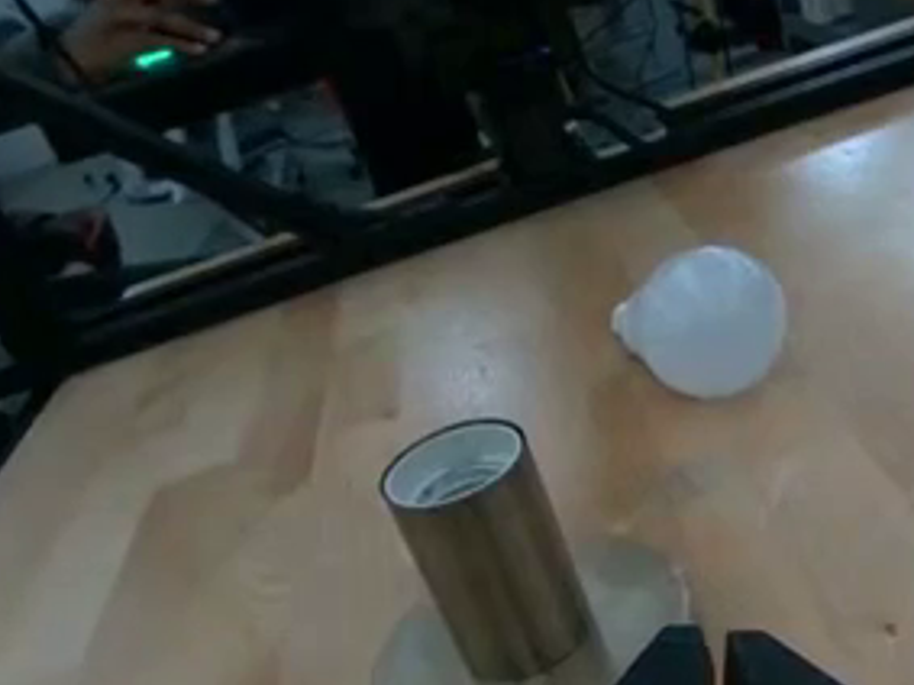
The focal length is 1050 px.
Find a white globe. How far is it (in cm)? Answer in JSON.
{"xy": [705, 315], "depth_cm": 40.6}
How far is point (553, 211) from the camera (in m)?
0.708
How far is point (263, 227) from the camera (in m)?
0.797
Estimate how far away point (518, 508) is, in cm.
27.5
